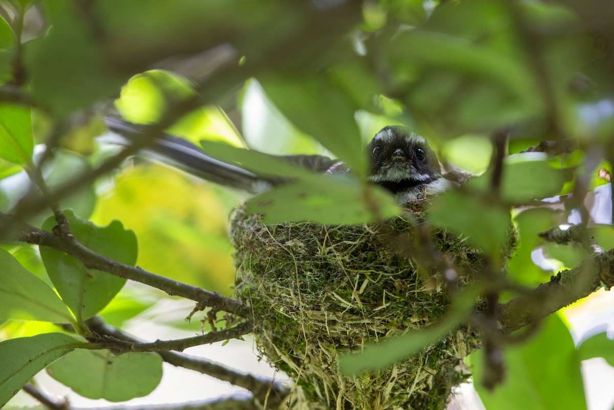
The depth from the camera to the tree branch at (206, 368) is 0.209 metres.
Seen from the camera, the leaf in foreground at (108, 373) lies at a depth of 0.198 metres.
